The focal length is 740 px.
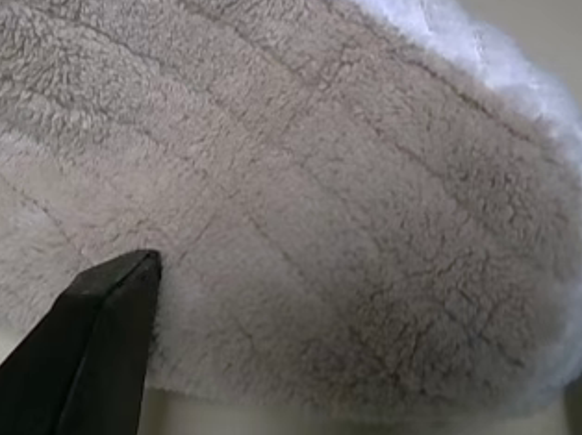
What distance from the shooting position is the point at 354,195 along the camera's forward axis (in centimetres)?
10.9

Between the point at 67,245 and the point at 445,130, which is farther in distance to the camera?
the point at 67,245

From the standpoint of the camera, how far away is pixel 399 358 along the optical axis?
11.2 cm

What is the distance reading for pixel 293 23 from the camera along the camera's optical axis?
103mm

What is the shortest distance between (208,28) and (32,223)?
4.9 centimetres

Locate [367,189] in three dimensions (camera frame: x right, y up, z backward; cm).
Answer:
(1.1, 0.4, -10.8)

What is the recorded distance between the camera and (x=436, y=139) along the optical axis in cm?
10.0

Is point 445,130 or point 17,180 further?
point 17,180

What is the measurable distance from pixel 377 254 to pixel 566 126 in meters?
0.034

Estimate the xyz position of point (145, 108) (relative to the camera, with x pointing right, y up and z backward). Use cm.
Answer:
(-2.3, 1.8, -11.8)

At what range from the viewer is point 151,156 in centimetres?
12.1

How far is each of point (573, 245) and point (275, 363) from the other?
51mm

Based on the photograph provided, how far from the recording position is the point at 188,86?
11.4 centimetres

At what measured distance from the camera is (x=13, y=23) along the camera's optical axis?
0.114 m

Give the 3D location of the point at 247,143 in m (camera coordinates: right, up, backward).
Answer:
(-0.007, 0.011, -0.114)

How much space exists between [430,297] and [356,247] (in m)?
0.013

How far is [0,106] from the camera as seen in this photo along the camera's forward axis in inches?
4.90

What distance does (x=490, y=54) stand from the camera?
9.5cm
